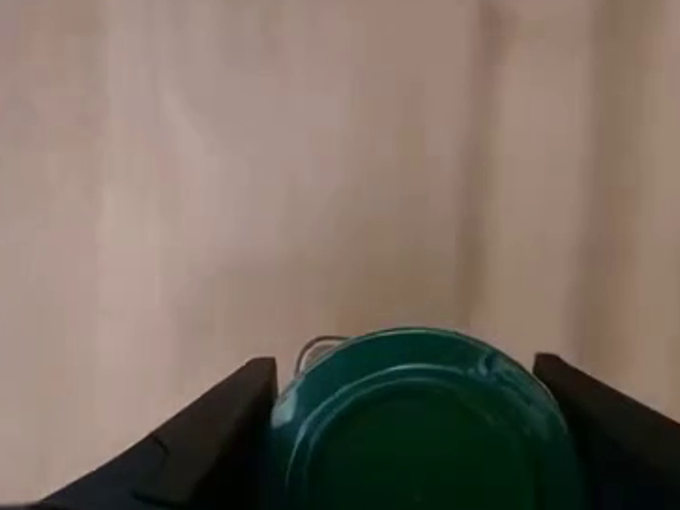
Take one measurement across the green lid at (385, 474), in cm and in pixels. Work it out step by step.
Real size ≈ 4.2 cm
Edge pixels: (265, 474), (577, 474)
Size in pixels = 577 − 265 = 312 px
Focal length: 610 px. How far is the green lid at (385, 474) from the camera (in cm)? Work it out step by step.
Depth = focal length × real size ÷ size in pixels = 610 × 4.2 ÷ 312 = 8.2 cm
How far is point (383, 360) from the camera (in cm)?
8.3
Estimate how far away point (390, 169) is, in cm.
23.3
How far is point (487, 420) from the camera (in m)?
0.08
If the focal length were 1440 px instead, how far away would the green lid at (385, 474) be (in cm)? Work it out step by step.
Depth = focal length × real size ÷ size in pixels = 1440 × 4.2 ÷ 312 = 19.4 cm
